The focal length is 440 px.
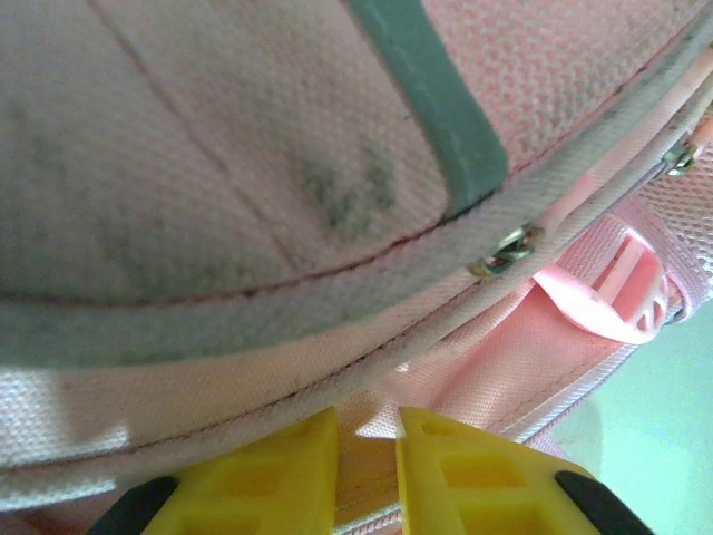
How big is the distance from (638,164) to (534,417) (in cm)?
6.4

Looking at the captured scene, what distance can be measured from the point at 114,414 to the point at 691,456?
0.259 metres

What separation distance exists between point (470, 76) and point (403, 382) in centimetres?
6.0

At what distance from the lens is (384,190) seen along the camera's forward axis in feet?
0.204

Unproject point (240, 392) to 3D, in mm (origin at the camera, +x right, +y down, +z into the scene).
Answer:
(-18, 19, 67)

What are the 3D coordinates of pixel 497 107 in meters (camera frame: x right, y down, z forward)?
(0.021, -0.023, 0.064)

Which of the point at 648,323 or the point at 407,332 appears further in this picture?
the point at 648,323

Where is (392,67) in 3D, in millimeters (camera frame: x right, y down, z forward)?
(5, -27, 59)

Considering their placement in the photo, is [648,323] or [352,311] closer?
[352,311]

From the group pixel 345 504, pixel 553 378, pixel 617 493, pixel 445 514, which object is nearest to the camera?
pixel 445 514

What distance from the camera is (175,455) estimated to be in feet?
0.207

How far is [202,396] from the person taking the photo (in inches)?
2.56

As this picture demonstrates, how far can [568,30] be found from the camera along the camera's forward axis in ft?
0.214

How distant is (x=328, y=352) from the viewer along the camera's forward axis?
2.76 inches

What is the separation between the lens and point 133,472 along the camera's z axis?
0.061 m

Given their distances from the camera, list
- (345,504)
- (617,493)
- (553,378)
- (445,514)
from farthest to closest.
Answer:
(617,493)
(553,378)
(345,504)
(445,514)

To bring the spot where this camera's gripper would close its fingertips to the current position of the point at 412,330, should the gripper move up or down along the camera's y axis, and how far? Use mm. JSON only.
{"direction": "up", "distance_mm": 24}

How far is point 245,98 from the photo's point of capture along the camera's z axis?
0.058 metres

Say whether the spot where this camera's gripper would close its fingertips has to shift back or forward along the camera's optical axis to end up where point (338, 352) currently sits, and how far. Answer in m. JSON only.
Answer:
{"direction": "back", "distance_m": 0.022}

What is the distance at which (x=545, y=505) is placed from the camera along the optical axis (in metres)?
0.057

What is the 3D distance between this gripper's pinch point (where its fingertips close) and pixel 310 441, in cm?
2.3

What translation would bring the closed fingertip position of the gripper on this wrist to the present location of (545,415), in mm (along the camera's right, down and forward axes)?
(46, 3, 17)

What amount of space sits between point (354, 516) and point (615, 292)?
3.09 inches

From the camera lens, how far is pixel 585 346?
11.6 cm

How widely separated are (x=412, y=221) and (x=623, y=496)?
19.6cm

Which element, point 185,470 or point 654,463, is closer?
point 185,470
